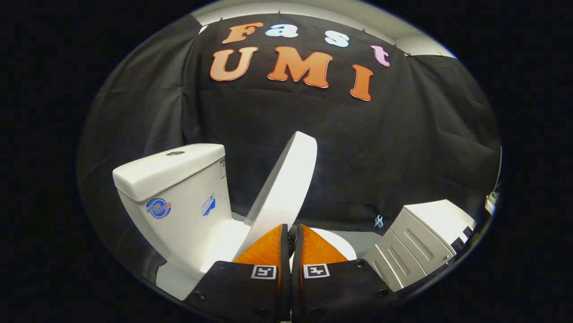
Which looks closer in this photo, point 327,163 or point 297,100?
point 297,100

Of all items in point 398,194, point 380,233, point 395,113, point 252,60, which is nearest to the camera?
point 252,60

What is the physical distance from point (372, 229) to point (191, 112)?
7.382 feet

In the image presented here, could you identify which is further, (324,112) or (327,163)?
(327,163)

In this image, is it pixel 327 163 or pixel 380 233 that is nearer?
pixel 327 163

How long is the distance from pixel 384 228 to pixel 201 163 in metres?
1.87

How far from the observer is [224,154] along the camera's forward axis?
1.576 feet

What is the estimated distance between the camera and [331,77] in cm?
81.0

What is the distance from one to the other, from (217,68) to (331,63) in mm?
873

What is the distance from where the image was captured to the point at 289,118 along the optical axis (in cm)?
94.3

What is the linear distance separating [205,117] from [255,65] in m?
0.60

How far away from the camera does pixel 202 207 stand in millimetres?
336

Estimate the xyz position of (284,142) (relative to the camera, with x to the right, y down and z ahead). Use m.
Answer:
(-0.043, -0.176, 1.013)

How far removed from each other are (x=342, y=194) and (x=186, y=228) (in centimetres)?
115.7

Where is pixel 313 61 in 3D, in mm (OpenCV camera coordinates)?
(164, -840, 756)

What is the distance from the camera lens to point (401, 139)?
934mm

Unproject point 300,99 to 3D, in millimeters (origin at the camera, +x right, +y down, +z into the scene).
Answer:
(65, -499, 887)

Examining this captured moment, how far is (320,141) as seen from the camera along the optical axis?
99.7cm

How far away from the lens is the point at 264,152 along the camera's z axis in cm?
104.8

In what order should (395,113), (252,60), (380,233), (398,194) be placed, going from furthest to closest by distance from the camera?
(380,233), (398,194), (395,113), (252,60)

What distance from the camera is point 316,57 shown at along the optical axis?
74.2 centimetres

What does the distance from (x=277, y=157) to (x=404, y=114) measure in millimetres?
1166

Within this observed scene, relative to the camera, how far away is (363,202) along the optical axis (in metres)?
1.17
